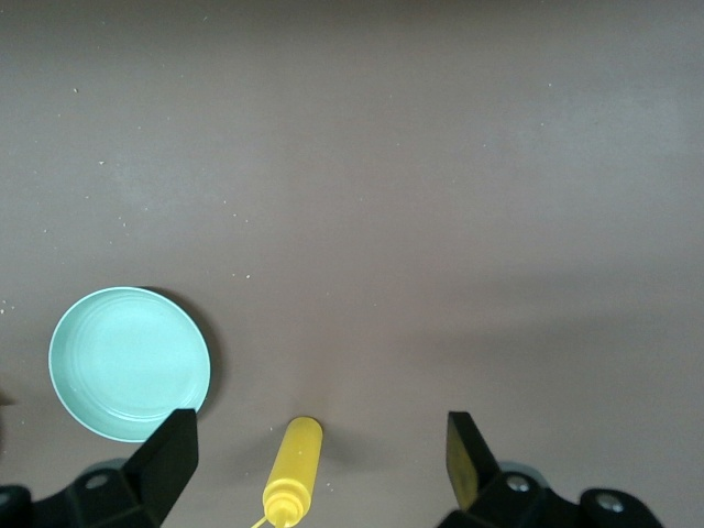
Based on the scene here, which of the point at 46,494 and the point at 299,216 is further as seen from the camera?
the point at 46,494

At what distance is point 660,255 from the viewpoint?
1.716 feet

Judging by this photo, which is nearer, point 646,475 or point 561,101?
point 561,101

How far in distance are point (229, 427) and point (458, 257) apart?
1.204ft

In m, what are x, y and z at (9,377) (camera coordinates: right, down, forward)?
(-0.448, 0.145, 0.548)

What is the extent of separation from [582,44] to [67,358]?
0.732m

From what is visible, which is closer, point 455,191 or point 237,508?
point 455,191

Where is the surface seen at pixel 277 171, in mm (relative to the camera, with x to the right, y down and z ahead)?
(-93, -114, 513)

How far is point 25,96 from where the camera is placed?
50.4 centimetres

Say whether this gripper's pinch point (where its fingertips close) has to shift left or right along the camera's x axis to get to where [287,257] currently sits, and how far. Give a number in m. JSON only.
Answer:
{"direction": "left", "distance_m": 0.072}

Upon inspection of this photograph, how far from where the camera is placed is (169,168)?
1.685ft

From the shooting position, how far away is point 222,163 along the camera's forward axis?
512 mm

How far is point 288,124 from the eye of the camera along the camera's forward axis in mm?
506

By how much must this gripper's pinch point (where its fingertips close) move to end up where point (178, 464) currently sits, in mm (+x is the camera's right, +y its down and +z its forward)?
(-45, 4, -29)

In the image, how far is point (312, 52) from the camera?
1.628ft

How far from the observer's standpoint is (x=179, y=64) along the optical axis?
0.499 m

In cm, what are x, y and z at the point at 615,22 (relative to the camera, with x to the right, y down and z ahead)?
(30.3, -28.3, 49.1)

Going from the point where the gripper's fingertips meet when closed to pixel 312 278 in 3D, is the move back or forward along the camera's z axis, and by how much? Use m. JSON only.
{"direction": "forward", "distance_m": 0.365}

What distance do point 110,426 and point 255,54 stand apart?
493mm

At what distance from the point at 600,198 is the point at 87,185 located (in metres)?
0.626

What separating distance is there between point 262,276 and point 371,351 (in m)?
0.166

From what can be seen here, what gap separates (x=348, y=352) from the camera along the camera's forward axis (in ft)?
1.769

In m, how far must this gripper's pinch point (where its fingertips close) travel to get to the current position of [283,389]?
0.404

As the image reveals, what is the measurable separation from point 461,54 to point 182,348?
493 mm

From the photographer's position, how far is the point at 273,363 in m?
0.543
